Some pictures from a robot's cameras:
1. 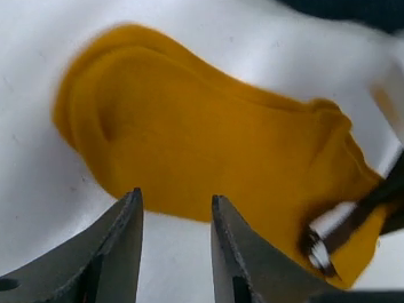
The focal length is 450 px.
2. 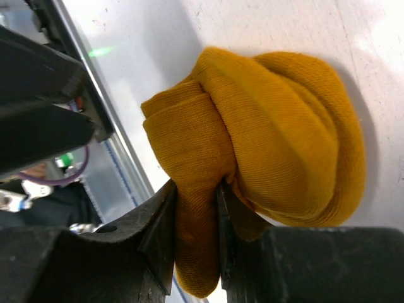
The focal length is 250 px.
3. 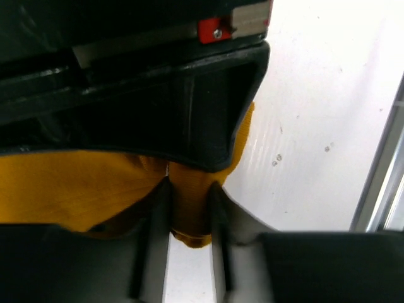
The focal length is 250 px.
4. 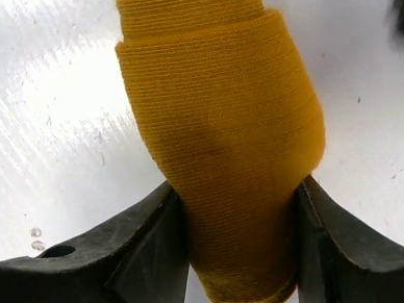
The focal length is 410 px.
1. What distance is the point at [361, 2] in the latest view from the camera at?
The range from the camera to the point at [361, 2] in the latest view is 14.2 centimetres.
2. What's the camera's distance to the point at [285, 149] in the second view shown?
From the lens, the point at [285, 149] in the second view shown is about 9.8 centimetres away.
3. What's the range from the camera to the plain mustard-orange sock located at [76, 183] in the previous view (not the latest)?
Seen from the camera, the plain mustard-orange sock located at [76, 183] in the previous view (not the latest) lies at a depth of 14.0 centimetres.
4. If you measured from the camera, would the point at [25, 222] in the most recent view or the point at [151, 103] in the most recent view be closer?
Out of the point at [25, 222] in the most recent view and the point at [151, 103] in the most recent view, closest to the camera is the point at [151, 103] in the most recent view.
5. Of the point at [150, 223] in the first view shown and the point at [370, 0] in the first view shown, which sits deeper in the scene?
From the camera's viewpoint, the farther of the point at [150, 223] in the first view shown and the point at [370, 0] in the first view shown is the point at [370, 0] in the first view shown.
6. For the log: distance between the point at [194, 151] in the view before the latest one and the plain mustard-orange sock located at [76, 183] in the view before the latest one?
The distance of the point at [194, 151] in the view before the latest one from the plain mustard-orange sock located at [76, 183] in the view before the latest one is about 7.7 centimetres.
